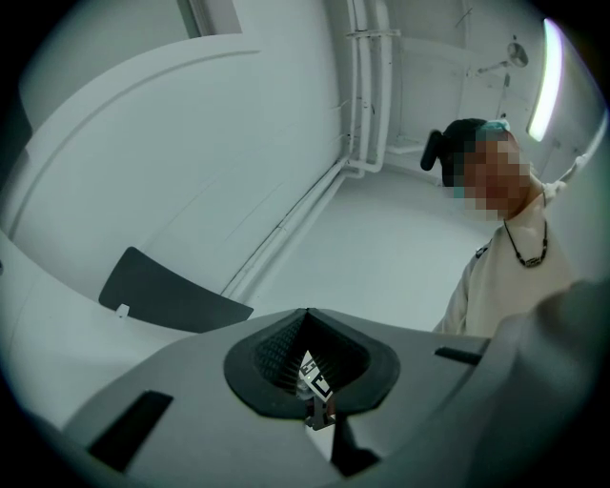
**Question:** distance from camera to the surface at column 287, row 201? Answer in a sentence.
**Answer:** The surface at column 287, row 201 sits 1.05 meters from the camera.

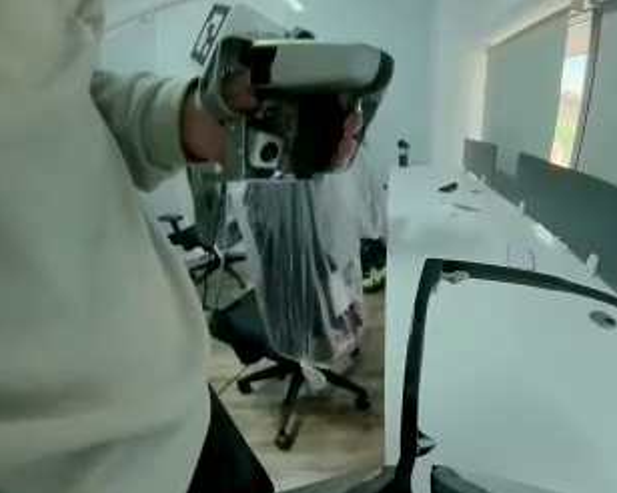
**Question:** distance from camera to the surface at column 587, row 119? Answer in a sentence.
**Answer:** The surface at column 587, row 119 sits 0.90 meters from the camera.

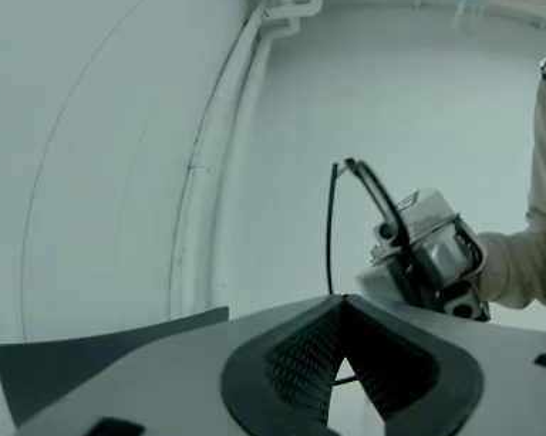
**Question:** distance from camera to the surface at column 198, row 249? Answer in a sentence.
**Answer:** The surface at column 198, row 249 sits 0.87 meters from the camera.

